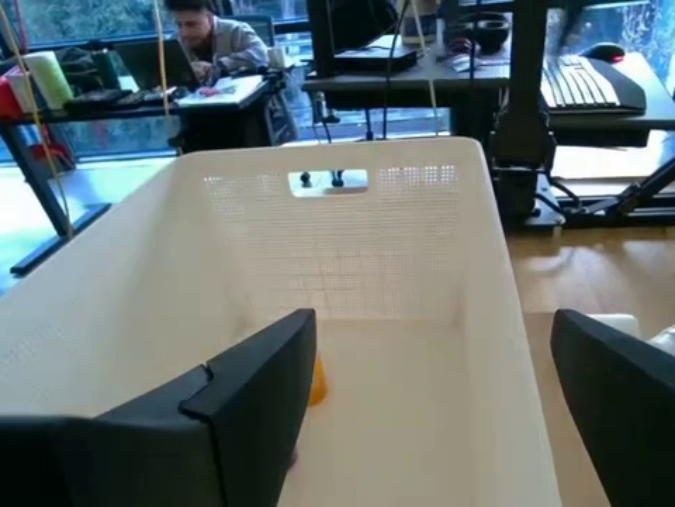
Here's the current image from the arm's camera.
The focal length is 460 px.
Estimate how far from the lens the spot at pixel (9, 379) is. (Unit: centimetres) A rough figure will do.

It's about 28 cm away.

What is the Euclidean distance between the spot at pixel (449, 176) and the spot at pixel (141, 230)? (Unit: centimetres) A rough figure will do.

Best guess: 27 cm.

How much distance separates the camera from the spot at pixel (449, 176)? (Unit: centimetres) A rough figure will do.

Approximately 42 cm.

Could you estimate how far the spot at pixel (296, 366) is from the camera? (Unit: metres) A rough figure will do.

0.09 m or so.

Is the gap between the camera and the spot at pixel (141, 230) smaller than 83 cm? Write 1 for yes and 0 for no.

1

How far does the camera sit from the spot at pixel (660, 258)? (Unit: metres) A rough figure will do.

0.56 m from the camera.

